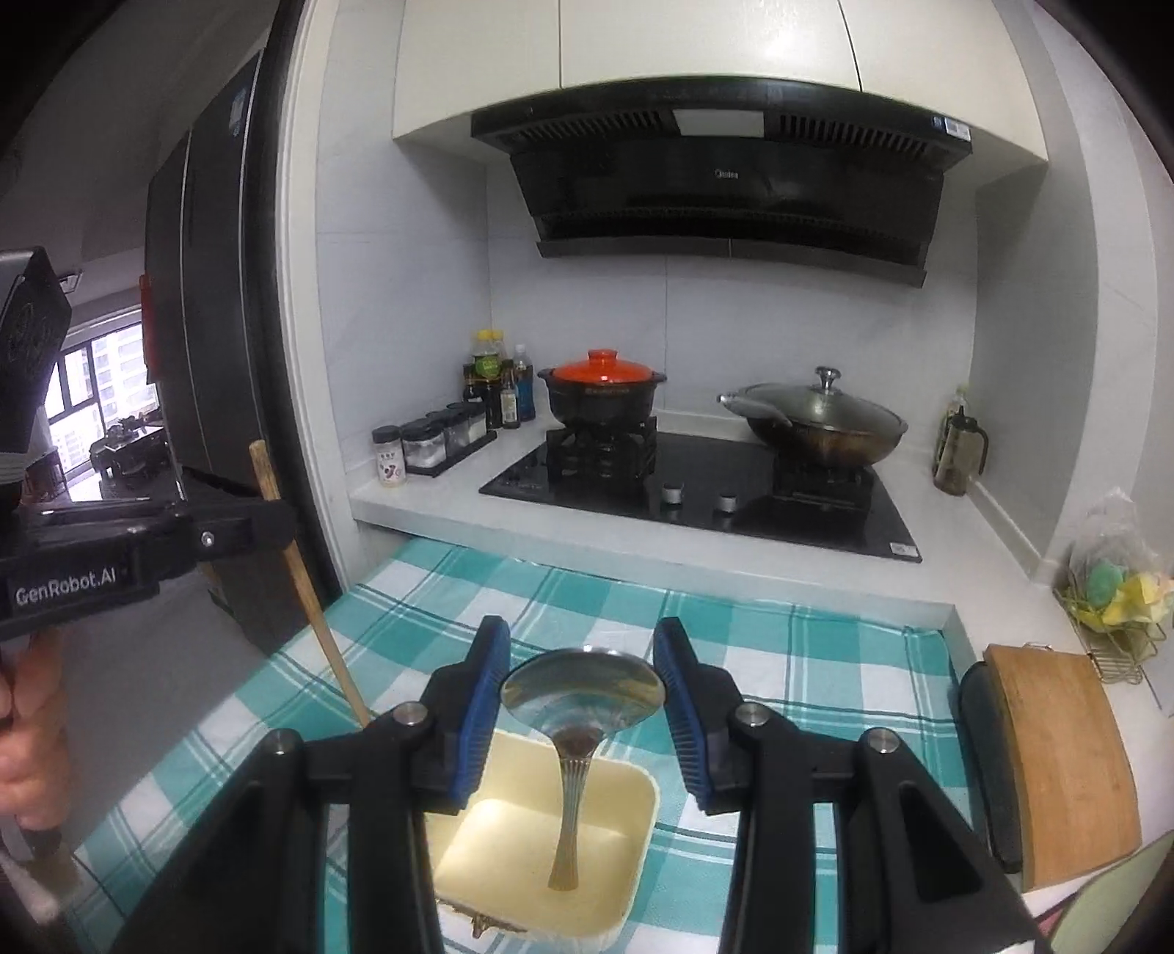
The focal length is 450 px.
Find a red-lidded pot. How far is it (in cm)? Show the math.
Position in the image: (605, 392)
Endpoints: (547, 387), (654, 389)
Apparent size = sqrt((654 - 547)^2 + (389 - 387)^2) = 107 px
Physical size: about 20.0 cm
Depth = focal length * physical size / apparent size = 450 * 20.0 / 107 = 84.1 cm
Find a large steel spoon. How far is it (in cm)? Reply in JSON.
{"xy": [588, 693], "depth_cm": 10.5}
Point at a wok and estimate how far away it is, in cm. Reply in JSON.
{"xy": [817, 422], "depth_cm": 60.2}
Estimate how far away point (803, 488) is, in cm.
72.1
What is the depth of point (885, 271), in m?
0.69
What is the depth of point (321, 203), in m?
0.55
